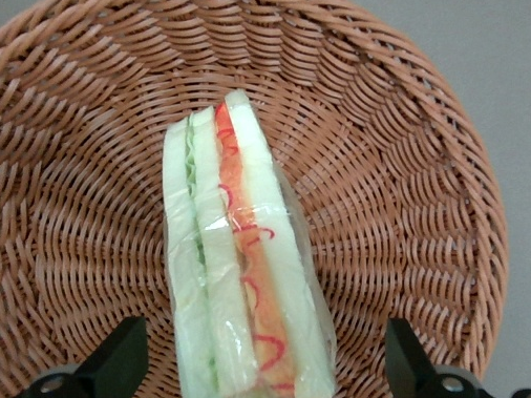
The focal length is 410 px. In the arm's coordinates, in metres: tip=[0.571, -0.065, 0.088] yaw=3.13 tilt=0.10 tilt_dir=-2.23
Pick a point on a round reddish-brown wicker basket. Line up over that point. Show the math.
Round reddish-brown wicker basket: at (56, 146)
Spot straight below the gripper: (269, 324)
Offset right in the image ≈ -0.118 m
Offset up in the image ≈ 0.075 m
Image right, in the arm's axes = (cos(yaw), sin(yaw)) = (cos(3.13), sin(3.13)) = (-1.000, 0.012)
Image up, in the arm's axes = (-sin(yaw), cos(yaw)) = (-0.012, -1.000)
Move = offset right × image right + offset up × image up = -0.118 × (-1.000, 0.012) + 0.075 × (-0.012, -1.000) = (0.117, -0.076) m
Target = tip + move = (0.571, -0.065) + (0.117, -0.076) = (0.688, -0.141) m
Length of the move = √(0.117² + (-0.076)²) = 0.140 m
Lined up before moving (within 0.02 m)? 0.140 ≥ 0.02, so no
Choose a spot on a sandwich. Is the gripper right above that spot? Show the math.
Sandwich: at (242, 272)
Spot straight below the gripper: (269, 324)
Offset right in the image ≈ -0.008 m
Offset up in the image ≈ 0.027 m
Image right, in the arm's axes = (cos(yaw), sin(yaw)) = (cos(3.13), sin(3.13)) = (-1.000, 0.012)
Image up, in the arm's axes = (-sin(yaw), cos(yaw)) = (-0.012, -1.000)
Move = offset right × image right + offset up × image up = -0.008 × (-1.000, 0.012) + 0.027 × (-0.012, -1.000) = (0.008, -0.027) m
Target = tip + move = (0.571, -0.065) + (0.008, -0.027) = (0.579, -0.092) m
Length of the move = √(0.008² + (-0.027)²) = 0.028 m
Lined up (within 0.02 m)? 0.028 ≥ 0.02, so no
